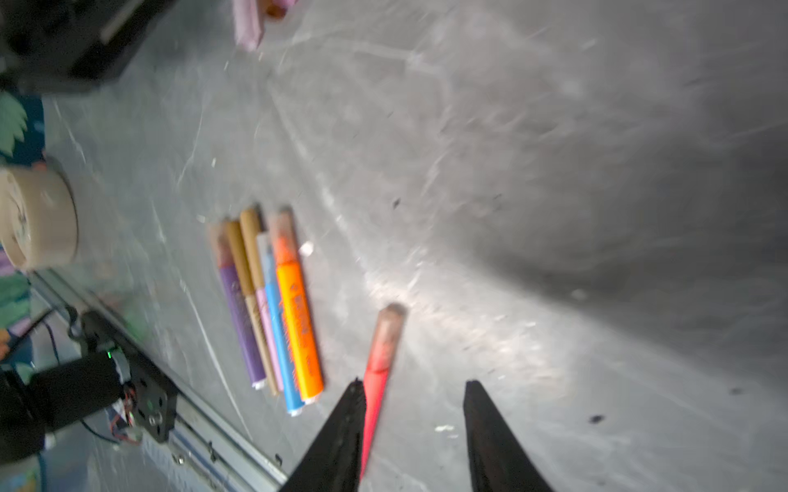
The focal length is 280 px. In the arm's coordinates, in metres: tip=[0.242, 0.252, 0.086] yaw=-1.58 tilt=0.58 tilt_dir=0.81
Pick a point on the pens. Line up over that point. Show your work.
Pens: pixel (273, 306)
Spot straight below the gripper: (464, 318)
Gap right in the image: about -0.140 m
Gap up in the image: about -0.008 m (measured parallel to the ground, though from here the point appears above the landing spot)
Image right, in the arm's axes = (cos(yaw), sin(yaw)) = (cos(-1.58), sin(-1.58)) = (-0.009, -1.000)
Image up, in the arm's axes = (-sin(yaw), cos(yaw)) = (1.000, -0.009)
Move = gap right * image right + gap up * image up = -0.140 * (-0.009, -1.000) + (-0.008) * (1.000, -0.009) = (-0.007, 0.140) m
Goal = tip + move = (0.242, 0.252) + (-0.007, 0.140) = (0.235, 0.392) m
Length of the move = sqrt((-0.007)^2 + 0.140^2) = 0.140 m
Already lined up (within 0.02 m)? 0.140 >= 0.02, so no
